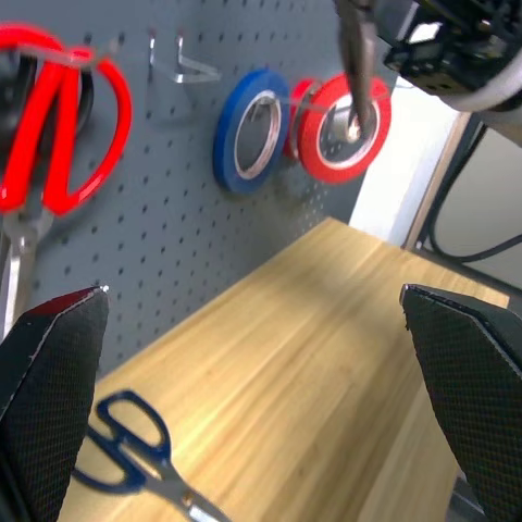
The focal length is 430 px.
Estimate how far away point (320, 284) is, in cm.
54.5
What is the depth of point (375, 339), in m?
0.47
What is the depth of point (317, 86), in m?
0.42
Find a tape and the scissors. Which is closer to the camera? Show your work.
Tape: at (259, 91), depth ≈ 35.6 cm
Scissors: at (170, 486), depth ≈ 31.1 cm
Depths: 31.1 < 35.6
Answer: scissors
